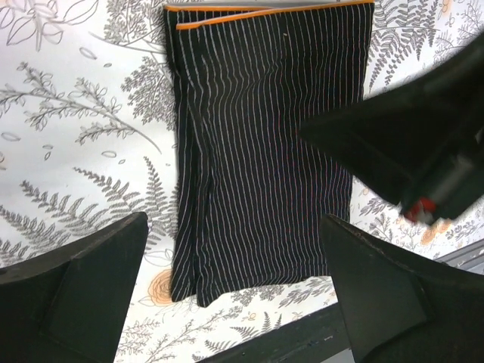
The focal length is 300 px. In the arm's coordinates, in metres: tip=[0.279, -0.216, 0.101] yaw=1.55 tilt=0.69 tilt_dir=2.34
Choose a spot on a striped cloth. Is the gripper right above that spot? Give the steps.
Striped cloth: at (258, 69)
Where the gripper would land: (178, 170)
Offset right in the image ≈ 0.059 m
Offset up in the image ≈ 0.066 m
Image right, in the arm's axes = (cos(yaw), sin(yaw)) = (cos(1.55), sin(1.55)) = (0.021, 1.000)
Image up, in the arm's axes = (-sin(yaw), cos(yaw)) = (-1.000, 0.021)
Move = offset right × image right + offset up × image up = 0.059 × (0.021, 1.000) + 0.066 × (-1.000, 0.021) = (-0.065, 0.060) m
Target = tip + move = (0.279, -0.216) + (-0.065, 0.060) = (0.214, -0.156) m
Length of the move = √((-0.065)² + 0.060²) = 0.088 m
Lined up (within 0.02 m)? 0.088 ≥ 0.02, so no
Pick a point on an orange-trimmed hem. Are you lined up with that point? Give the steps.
Orange-trimmed hem: at (224, 19)
Where the gripper would land: (178, 170)
Offset right in the image ≈ 0.030 m
Offset up in the image ≈ 0.096 m
Image right, in the arm's axes = (cos(yaw), sin(yaw)) = (cos(1.55), sin(1.55)) = (0.021, 1.000)
Image up, in the arm's axes = (-sin(yaw), cos(yaw)) = (-1.000, 0.021)
Move = offset right × image right + offset up × image up = 0.030 × (0.021, 1.000) + 0.096 × (-1.000, 0.021) = (-0.095, 0.032) m
Target = tip + move = (0.279, -0.216) + (-0.095, 0.032) = (0.184, -0.184) m
Length of the move = √((-0.095)² + 0.032²) = 0.100 m
Lined up (within 0.02 m)? 0.100 ≥ 0.02, so no
